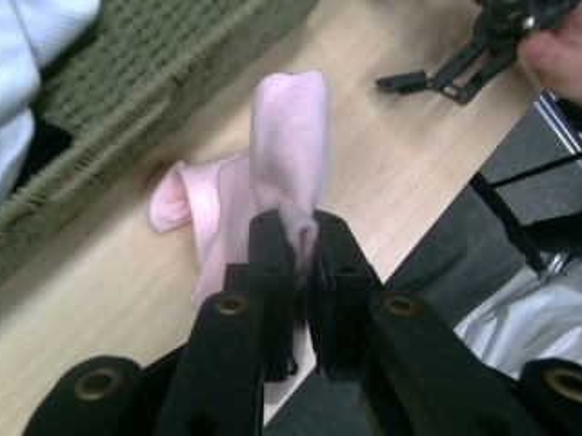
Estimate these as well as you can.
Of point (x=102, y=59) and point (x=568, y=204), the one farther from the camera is point (x=568, y=204).
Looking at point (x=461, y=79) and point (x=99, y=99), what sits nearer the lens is point (x=99, y=99).
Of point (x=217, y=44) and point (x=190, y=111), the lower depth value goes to point (x=217, y=44).
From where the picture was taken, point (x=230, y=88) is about 30 centimeters away.
